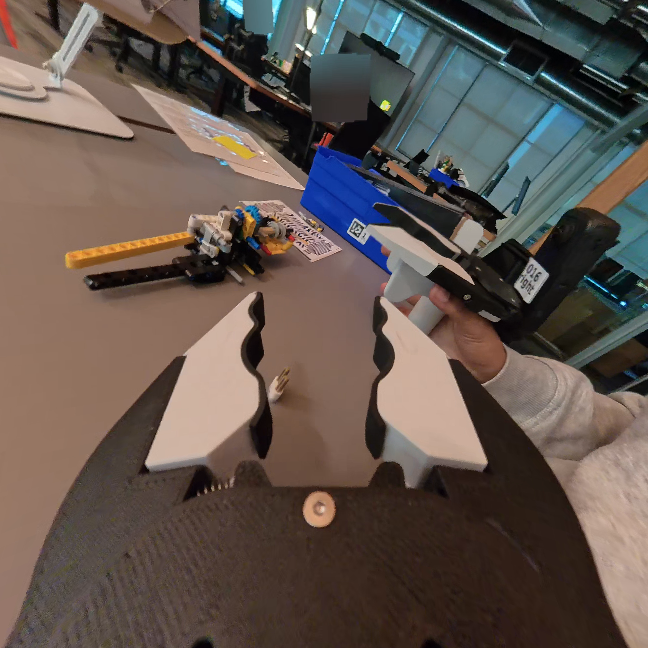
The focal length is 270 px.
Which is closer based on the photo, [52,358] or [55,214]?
[52,358]

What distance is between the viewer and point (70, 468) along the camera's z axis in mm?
122

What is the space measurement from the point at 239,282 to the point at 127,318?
0.106 metres

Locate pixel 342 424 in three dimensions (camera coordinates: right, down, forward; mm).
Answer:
(14, 79, 213)

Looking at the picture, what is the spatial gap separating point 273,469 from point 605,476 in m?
0.249

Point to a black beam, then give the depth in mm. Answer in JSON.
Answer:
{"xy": [147, 275], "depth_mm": 203}

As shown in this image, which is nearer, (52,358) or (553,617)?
(553,617)

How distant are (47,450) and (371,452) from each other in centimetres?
14.6

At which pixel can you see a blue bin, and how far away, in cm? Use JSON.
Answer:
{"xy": [340, 207], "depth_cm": 48.8}

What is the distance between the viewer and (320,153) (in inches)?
19.06

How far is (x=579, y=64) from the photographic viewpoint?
400.0 centimetres

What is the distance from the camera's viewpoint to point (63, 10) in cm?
334.4

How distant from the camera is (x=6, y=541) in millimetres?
101

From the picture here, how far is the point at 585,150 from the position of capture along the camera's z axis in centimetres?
482.7

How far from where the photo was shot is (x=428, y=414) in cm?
7.3

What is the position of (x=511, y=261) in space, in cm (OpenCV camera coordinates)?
(139.1, -46.2, 201.7)

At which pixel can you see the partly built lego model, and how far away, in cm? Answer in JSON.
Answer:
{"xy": [224, 242], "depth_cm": 24.0}

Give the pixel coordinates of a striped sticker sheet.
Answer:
(301,235)

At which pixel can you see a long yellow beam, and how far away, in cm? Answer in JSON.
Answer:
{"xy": [129, 248], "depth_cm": 19.8}

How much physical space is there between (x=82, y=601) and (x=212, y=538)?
0.019m

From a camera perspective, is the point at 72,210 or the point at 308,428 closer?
the point at 308,428

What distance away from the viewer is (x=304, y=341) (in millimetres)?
259
